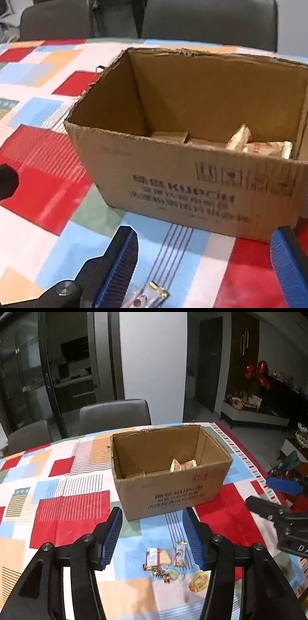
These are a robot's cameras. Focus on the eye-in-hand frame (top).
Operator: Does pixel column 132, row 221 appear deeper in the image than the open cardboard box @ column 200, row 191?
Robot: yes
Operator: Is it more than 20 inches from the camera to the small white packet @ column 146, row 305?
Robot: no
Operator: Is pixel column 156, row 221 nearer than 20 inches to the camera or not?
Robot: yes
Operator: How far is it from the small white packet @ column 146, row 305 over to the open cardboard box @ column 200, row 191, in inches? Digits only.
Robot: 5.3
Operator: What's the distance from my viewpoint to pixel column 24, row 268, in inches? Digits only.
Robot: 13.5
